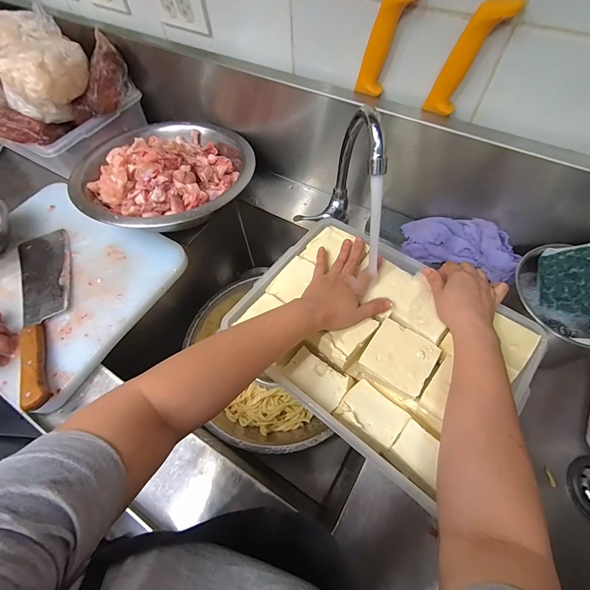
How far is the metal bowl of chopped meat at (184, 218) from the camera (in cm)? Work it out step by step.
Edge pixels: (70, 175), (253, 175)
Actual span ≈ 34.8 cm
Apparent span = 253 - 70 = 183 px
Focal length ≈ 310 px
Distance from the camera = focal length × actual span / apparent span = 310 × 34.8 / 183 = 59.0 cm
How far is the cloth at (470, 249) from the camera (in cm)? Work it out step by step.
Edge pixels: (401, 226), (520, 259)
Actual span ≈ 21.1 cm
Apparent span = √((520 - 401)² + (259 - 226)²) = 123 px
Distance from the camera = focal length × actual span / apparent span = 310 × 21.1 / 123 = 53.2 cm
